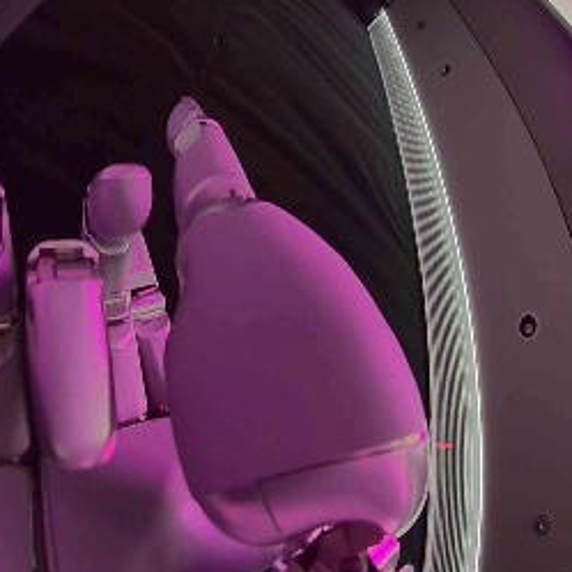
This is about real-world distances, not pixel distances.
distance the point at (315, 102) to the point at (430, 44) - 146 centimetres
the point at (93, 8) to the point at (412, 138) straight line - 187 centimetres
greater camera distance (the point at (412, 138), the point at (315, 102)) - the point at (412, 138)
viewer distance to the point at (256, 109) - 101 centimetres
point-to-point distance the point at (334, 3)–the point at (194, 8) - 171 centimetres
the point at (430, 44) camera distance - 202 centimetres
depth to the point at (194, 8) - 93 centimetres
